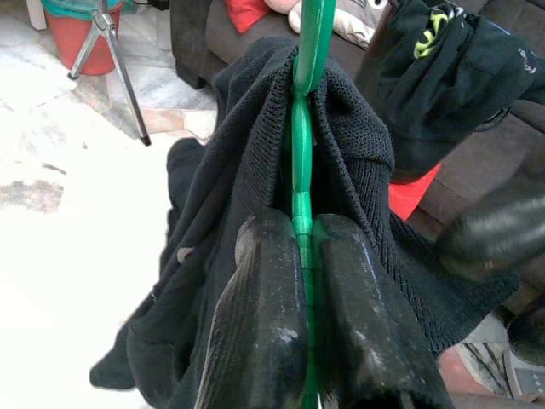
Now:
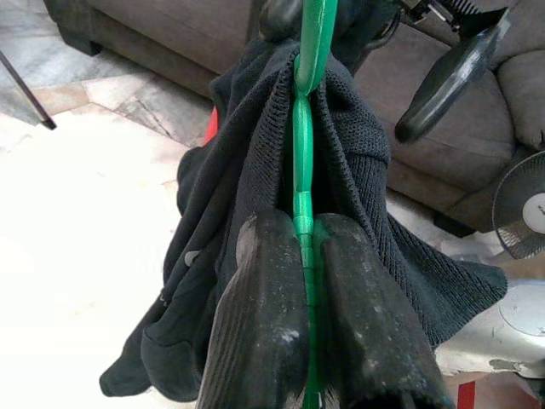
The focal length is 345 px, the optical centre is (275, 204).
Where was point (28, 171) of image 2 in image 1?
[117, 178]
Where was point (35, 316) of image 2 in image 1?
[86, 314]
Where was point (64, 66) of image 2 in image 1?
[171, 94]
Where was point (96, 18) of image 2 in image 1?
[209, 59]
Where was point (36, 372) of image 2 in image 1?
[72, 370]
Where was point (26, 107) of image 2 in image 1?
[132, 123]
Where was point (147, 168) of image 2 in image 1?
hidden
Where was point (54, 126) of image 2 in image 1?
[149, 143]
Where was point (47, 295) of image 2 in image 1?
[102, 296]
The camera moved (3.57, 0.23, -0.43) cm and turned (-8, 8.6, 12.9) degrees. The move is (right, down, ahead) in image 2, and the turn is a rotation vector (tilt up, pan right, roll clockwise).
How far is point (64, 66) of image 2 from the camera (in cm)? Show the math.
Match in image 1: (171, 94)
Lens distortion: small
Corrected for the turn = (171, 94) rotated by (8, -8.6, -12.9) degrees = (73, 65)
Parallax in x = 73 - 64 = 9 px, too small to triangulate
Estimated depth ≈ 113.4 cm
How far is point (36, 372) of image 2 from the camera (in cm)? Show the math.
Match in image 1: (72, 370)
Lens distortion: small
Corrected for the turn = (72, 370) rotated by (8, -8.6, -12.9) degrees = (53, 374)
Parallax in x = 53 - 36 = 17 px
Pixels from centre = 53 - 275 = -222 px
Depth = (focal length · move right - pixels from centre · move ahead) / parallax = (345 · 3.57 - (-222) · (-0.43)) / 17 = (1231.65 - 95.46) / 17 = 1136.19 / 17 = 66.8 cm
